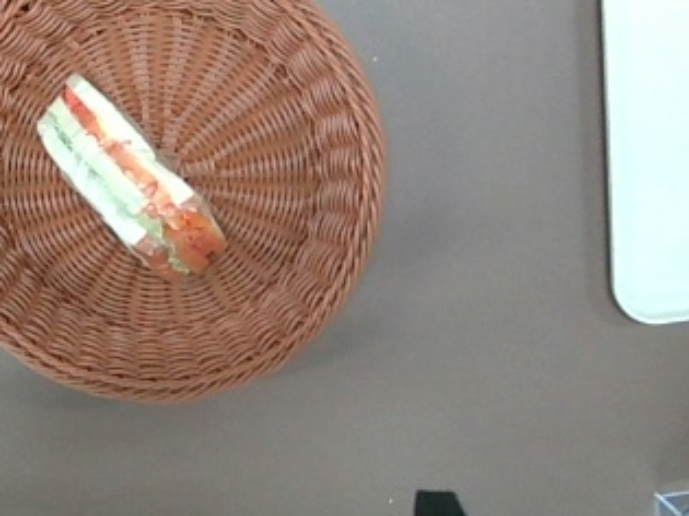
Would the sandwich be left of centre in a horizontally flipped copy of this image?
no
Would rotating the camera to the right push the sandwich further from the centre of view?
yes
